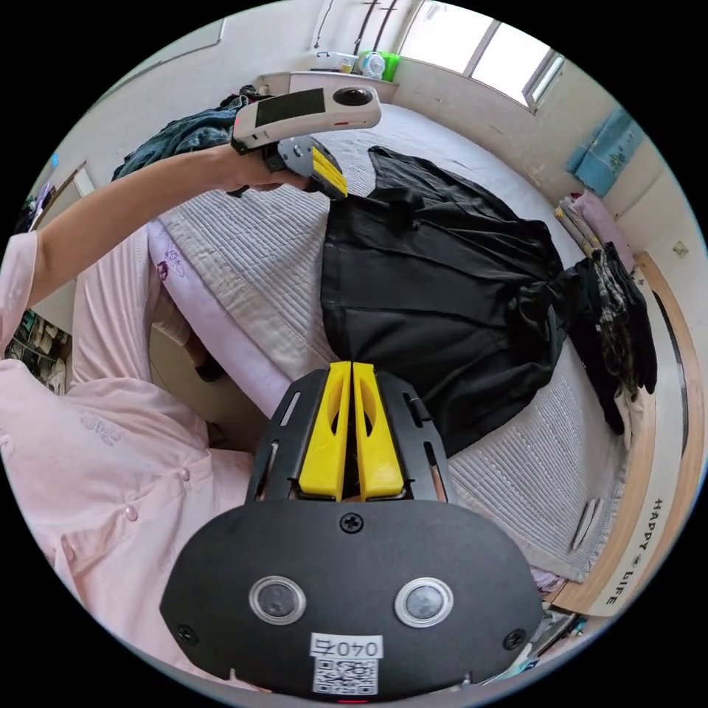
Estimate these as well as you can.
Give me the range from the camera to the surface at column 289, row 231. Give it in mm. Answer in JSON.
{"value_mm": 341}

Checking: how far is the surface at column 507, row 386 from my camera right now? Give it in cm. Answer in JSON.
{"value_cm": 30.2}

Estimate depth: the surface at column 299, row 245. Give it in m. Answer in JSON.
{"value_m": 0.335}

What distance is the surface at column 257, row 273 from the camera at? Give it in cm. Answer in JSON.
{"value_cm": 31.3}

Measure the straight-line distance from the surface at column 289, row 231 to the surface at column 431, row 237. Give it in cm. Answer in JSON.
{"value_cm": 29.9}

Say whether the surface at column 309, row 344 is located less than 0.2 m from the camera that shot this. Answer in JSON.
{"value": false}

